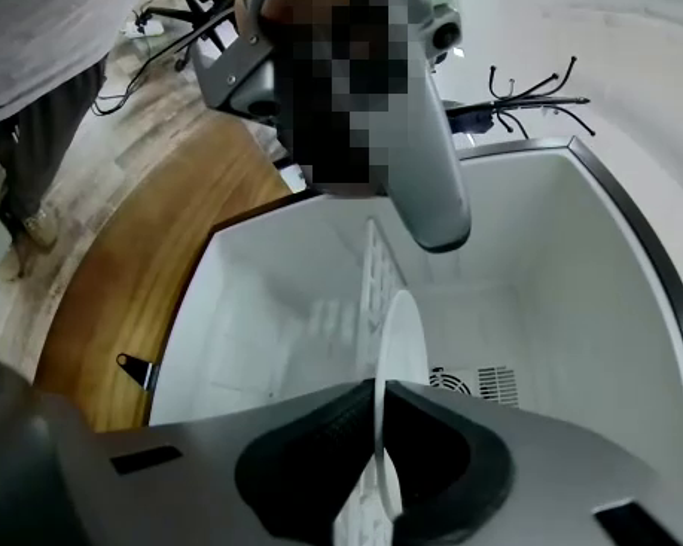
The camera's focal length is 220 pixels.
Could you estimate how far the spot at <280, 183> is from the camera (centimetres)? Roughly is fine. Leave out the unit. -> 51
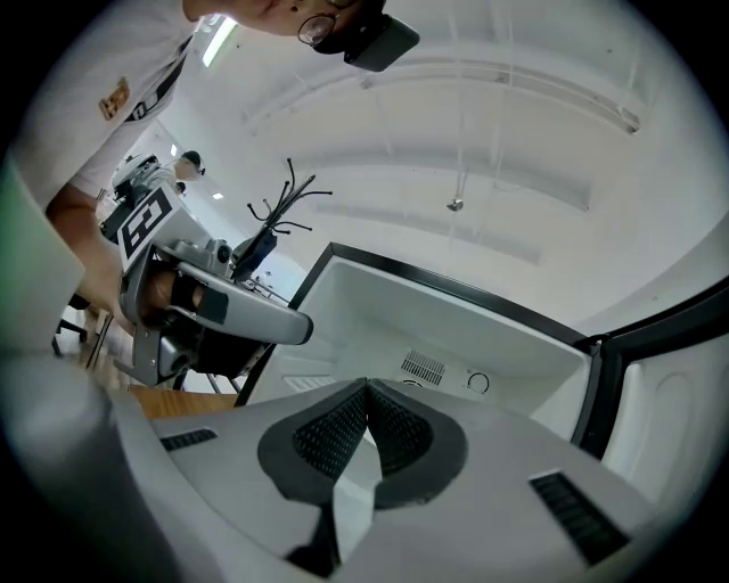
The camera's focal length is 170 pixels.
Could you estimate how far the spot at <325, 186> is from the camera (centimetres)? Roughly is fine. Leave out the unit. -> 358
